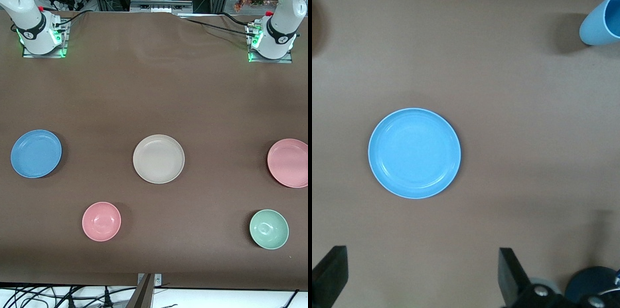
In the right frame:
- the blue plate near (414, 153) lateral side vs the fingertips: left
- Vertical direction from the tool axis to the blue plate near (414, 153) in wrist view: up
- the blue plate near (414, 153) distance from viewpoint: 0.566 meters
